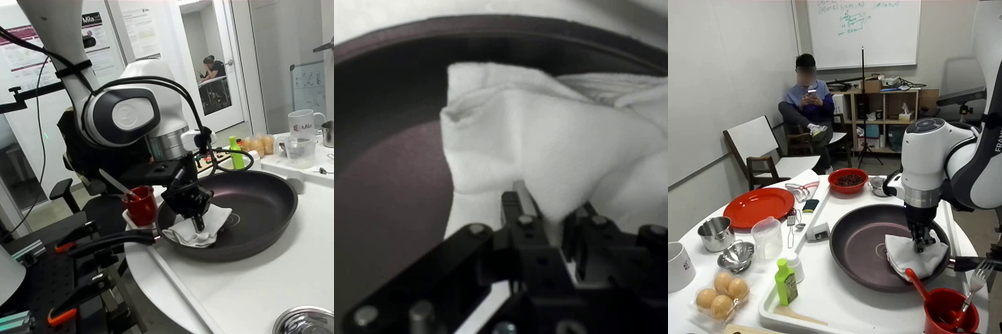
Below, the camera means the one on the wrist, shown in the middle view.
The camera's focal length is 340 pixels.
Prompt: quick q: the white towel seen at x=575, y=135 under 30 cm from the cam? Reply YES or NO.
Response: YES

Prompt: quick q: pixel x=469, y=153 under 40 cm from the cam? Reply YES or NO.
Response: YES

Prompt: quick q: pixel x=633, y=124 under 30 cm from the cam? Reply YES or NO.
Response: YES

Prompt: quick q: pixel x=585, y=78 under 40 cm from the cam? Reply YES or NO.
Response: YES

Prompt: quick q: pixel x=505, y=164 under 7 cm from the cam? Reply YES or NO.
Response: NO

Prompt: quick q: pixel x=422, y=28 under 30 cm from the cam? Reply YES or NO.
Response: YES

